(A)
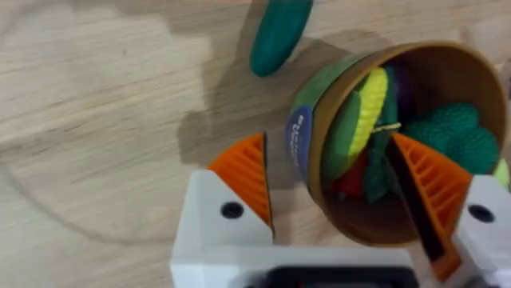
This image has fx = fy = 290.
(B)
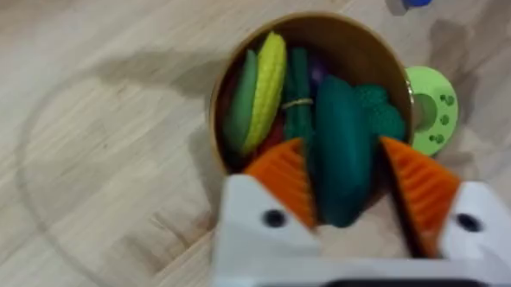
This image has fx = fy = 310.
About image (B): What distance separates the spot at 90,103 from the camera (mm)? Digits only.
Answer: 265
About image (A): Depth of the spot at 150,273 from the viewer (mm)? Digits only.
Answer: 277
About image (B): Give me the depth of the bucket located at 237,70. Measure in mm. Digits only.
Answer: 212
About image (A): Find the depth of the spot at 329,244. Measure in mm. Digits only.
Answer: 315
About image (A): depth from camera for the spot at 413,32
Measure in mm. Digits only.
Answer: 263
